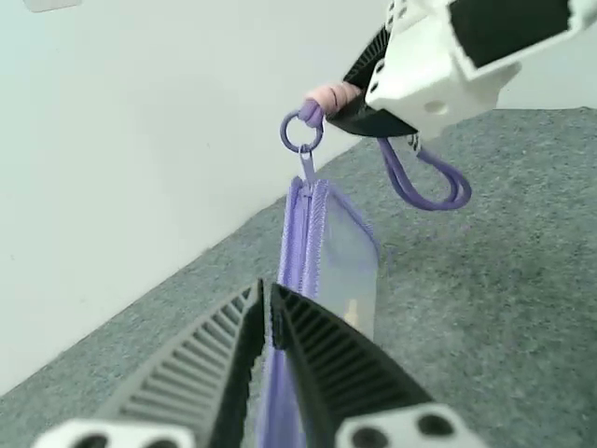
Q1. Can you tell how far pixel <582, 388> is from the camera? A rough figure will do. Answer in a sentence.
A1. Pixel <582, 388> has a depth from the camera of 283 mm.

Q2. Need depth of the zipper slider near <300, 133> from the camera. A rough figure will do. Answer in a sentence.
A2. Measured from the camera, the zipper slider near <300, 133> is 677 mm away.

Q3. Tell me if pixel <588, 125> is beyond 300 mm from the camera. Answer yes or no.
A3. Yes

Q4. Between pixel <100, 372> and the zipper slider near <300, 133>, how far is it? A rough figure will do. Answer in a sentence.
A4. The zipper slider near <300, 133> and pixel <100, 372> sit about 436 mm from each other.

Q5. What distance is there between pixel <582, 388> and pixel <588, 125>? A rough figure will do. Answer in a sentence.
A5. The direct distance between pixel <582, 388> and pixel <588, 125> works out to 428 mm.

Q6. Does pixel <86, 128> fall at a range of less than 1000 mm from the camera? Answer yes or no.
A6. Yes

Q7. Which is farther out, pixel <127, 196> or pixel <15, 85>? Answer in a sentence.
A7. Depth comparison of pixel <127, 196> and pixel <15, 85>: the farther is pixel <127, 196>.

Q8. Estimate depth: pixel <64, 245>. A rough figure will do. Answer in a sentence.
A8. Looking through the camera, pixel <64, 245> is about 488 mm away.

